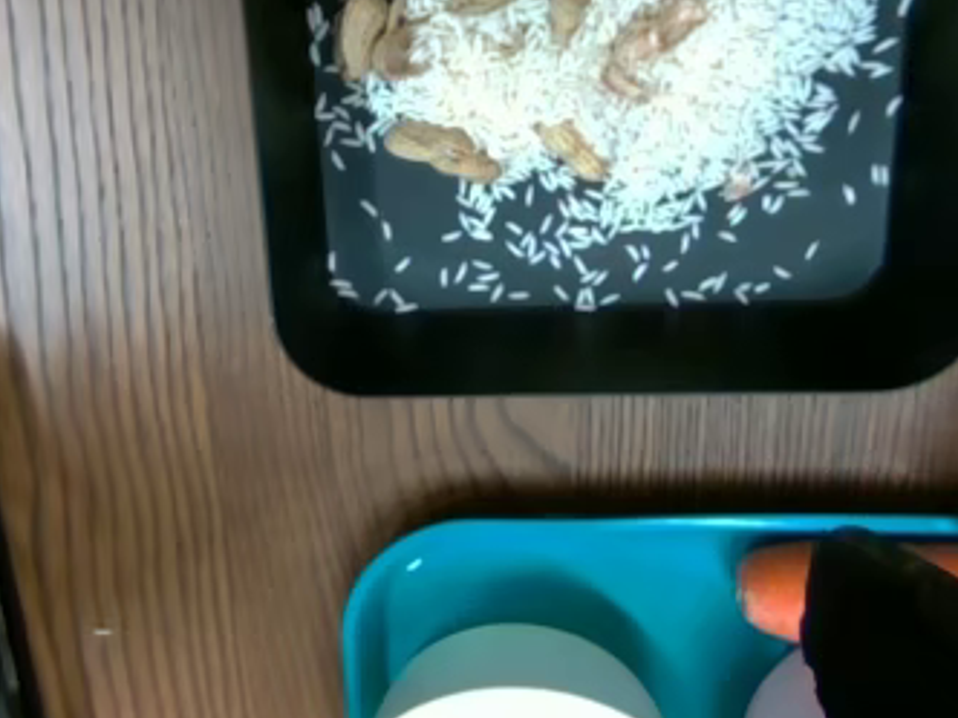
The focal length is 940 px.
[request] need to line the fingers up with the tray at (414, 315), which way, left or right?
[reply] right
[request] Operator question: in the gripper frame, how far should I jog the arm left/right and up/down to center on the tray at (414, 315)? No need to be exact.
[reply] right by 2cm, down by 8cm
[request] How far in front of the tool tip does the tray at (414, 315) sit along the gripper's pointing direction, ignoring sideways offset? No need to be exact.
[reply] approximately 18cm
